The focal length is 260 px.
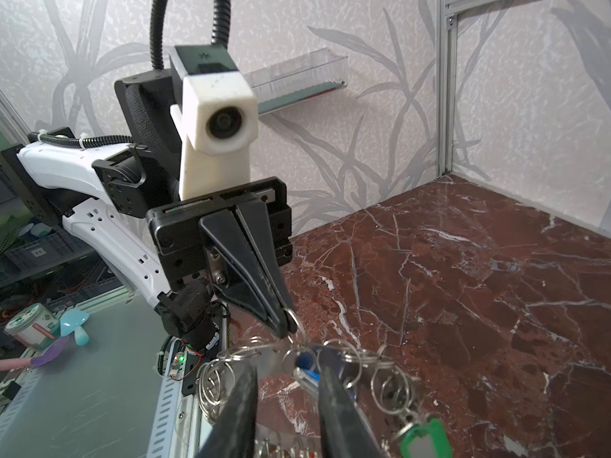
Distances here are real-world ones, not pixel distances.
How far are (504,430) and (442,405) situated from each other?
0.062m

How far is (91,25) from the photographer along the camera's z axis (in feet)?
1.645

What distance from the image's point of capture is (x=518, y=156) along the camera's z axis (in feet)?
2.110

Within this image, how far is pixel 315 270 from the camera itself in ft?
2.016

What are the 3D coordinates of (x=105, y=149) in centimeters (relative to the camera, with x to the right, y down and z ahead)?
(-25.0, -9.3, 30.3)

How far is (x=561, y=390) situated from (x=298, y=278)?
430 mm

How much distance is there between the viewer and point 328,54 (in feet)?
2.102

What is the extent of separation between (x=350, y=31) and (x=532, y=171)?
0.515 meters

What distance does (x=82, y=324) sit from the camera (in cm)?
66.7

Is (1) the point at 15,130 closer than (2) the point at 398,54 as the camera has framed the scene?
Yes

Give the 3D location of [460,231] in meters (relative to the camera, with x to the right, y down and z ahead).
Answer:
(0.338, 0.006, 0.600)

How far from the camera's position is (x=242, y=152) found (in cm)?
16.8

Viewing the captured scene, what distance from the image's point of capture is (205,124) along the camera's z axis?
0.122m

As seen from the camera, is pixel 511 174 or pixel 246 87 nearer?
pixel 246 87

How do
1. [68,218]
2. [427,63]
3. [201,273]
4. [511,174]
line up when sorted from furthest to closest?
[427,63] → [511,174] → [68,218] → [201,273]

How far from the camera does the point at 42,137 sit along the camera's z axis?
337 mm

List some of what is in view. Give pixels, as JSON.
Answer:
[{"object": "green tag", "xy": [419, 438]}, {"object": "keyring", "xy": [298, 324]}]

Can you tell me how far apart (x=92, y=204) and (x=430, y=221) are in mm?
699
